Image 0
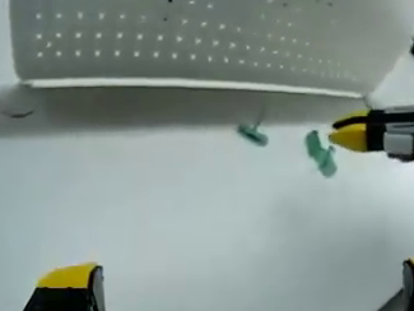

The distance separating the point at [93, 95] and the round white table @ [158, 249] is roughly 21 centimeters.
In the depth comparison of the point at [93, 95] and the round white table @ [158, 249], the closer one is the round white table @ [158, 249].
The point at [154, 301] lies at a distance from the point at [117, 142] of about 17 centimeters.
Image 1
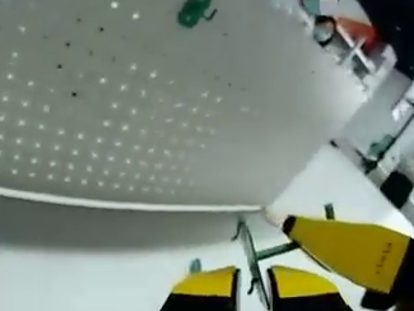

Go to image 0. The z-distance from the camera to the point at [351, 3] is 33 centimeters.
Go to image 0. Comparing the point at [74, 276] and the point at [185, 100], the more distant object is the point at [185, 100].
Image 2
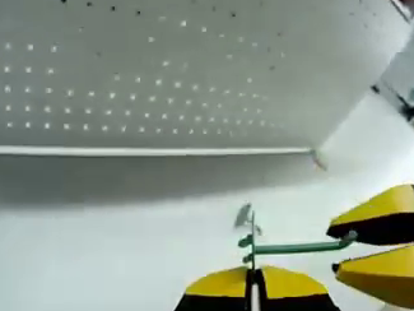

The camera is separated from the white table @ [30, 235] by 25 centimeters.
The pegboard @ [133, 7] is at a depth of 23 centimeters.
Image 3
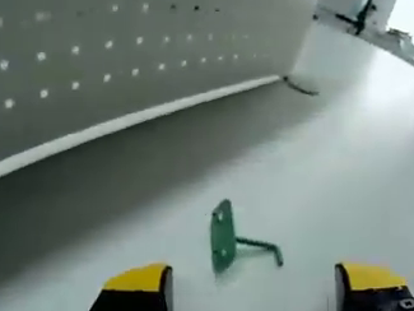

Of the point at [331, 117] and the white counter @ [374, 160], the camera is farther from the point at [331, 117].
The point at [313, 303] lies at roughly 13 centimeters from the camera.
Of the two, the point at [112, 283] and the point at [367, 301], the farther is the point at [112, 283].
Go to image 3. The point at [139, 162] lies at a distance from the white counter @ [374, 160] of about 25 centimeters.
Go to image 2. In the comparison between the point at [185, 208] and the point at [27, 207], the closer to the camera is the point at [27, 207].
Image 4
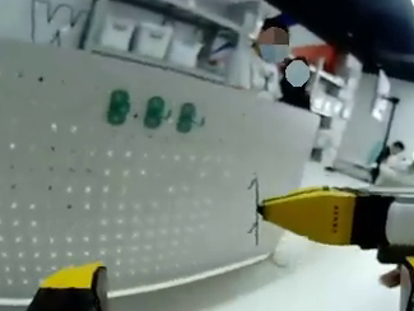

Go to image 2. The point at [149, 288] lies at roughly 27 centimeters from the camera.
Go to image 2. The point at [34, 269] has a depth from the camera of 22 centimeters.
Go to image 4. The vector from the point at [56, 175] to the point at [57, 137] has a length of 5 centimeters.
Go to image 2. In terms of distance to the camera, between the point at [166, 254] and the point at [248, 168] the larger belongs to the point at [248, 168].
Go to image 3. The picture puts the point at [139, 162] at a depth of 20 centimeters.
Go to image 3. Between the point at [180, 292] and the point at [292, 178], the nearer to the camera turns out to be the point at [180, 292].
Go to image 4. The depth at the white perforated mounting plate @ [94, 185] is 34 centimeters.
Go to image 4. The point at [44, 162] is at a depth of 29 centimeters.
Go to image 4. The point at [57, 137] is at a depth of 29 centimeters.
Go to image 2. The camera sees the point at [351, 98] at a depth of 50 centimeters.
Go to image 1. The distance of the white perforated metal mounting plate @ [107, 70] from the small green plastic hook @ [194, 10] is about 11 centimeters.
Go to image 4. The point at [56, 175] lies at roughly 30 centimeters from the camera.
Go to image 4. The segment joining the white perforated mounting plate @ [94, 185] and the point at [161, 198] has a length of 11 centimeters.
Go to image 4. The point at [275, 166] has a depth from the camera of 54 centimeters.
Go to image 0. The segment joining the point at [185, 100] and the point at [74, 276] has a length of 31 centimeters.
